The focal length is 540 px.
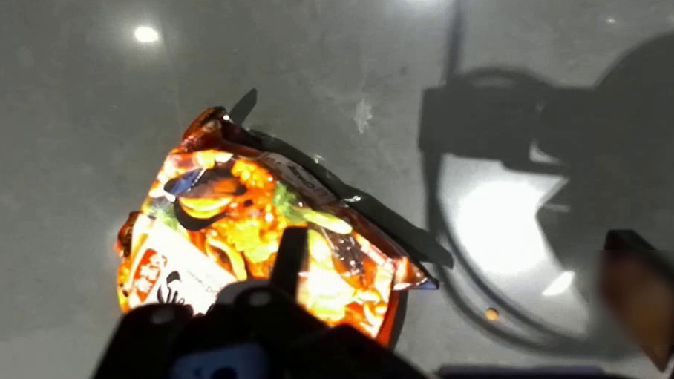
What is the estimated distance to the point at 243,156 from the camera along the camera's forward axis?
0.887 ft

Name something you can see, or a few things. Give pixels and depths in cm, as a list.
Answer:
- packet [237,213]: 26.5 cm

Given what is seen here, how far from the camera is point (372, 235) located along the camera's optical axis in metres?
0.260

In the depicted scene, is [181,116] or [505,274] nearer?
[505,274]

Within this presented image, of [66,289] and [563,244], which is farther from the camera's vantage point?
[66,289]

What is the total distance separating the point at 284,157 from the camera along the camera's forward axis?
291mm

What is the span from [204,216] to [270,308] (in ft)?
0.551

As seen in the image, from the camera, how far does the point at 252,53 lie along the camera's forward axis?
12.02 inches

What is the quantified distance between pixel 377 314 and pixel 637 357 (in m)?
0.124

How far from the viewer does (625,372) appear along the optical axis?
0.826 feet

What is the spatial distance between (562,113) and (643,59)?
0.039m

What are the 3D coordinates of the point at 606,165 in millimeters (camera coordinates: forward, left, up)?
(243, -122, 11)

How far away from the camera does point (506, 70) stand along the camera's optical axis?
0.254m

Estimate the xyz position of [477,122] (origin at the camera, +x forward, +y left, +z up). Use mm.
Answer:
(263, -69, 33)

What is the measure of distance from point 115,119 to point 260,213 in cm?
14.6

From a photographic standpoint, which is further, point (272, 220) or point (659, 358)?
point (272, 220)

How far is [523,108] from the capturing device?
25.4 centimetres

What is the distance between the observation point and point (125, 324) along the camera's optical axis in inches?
4.15
